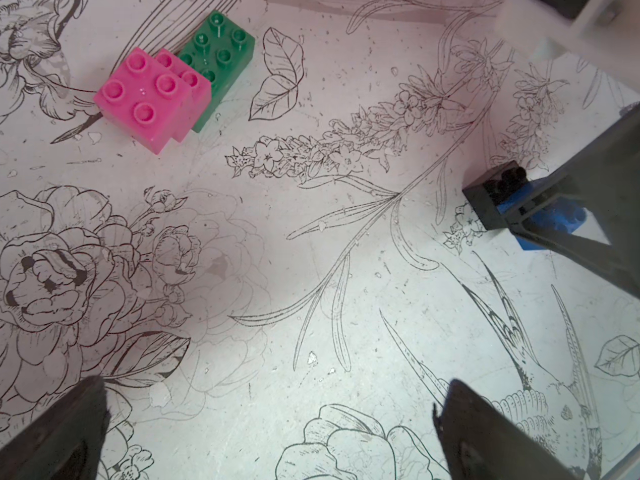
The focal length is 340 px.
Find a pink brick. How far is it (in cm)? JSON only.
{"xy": [141, 95], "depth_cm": 15.4}
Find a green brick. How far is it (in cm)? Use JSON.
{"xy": [222, 48], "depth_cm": 20.2}
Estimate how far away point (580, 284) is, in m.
0.24
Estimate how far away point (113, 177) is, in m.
0.20
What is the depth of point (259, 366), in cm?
19.8
